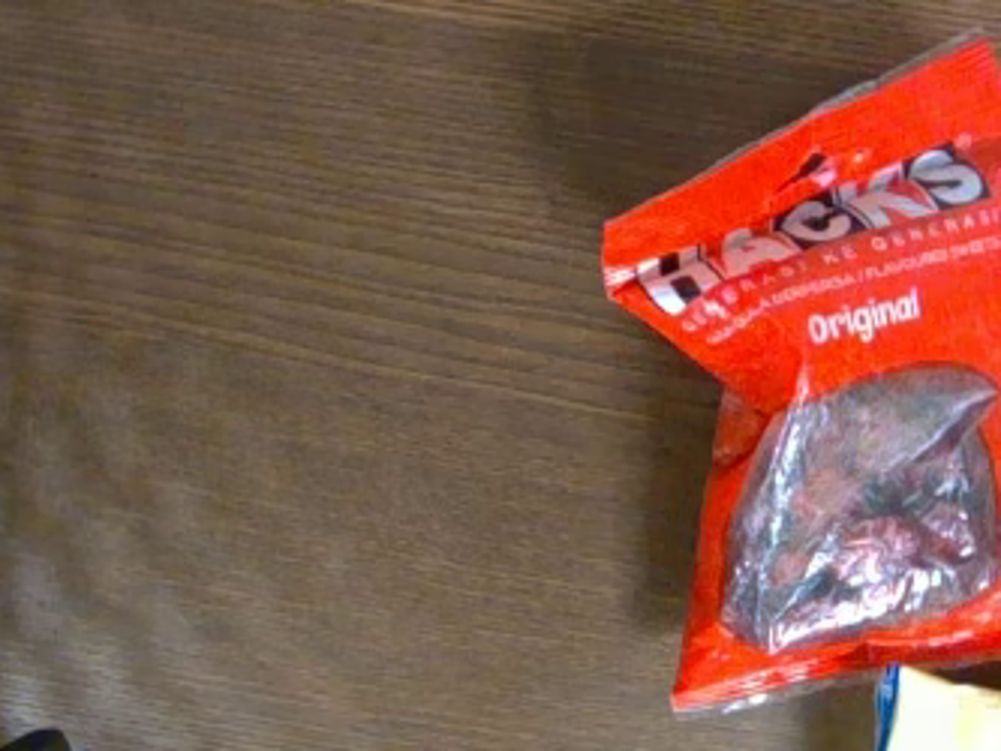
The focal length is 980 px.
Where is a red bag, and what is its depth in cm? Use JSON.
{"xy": [819, 265], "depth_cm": 22.4}
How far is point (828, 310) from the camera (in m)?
0.221
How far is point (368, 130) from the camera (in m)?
0.279
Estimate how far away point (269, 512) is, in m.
0.295
